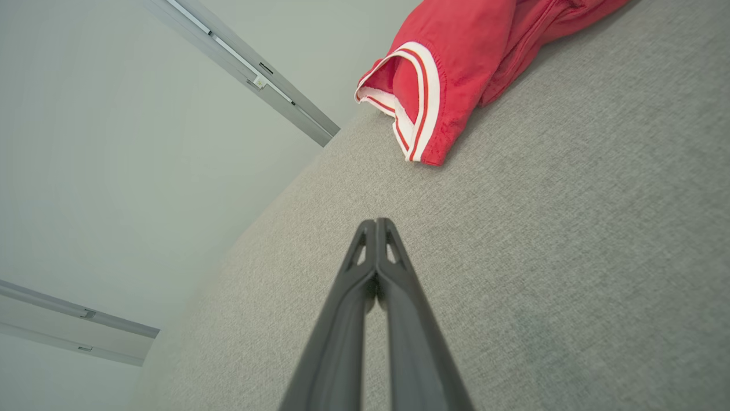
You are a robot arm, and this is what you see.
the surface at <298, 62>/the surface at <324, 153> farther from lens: the surface at <298, 62>
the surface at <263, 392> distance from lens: 244mm
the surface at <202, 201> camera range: 826mm
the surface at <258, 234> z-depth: 450mm
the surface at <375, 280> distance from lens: 80mm
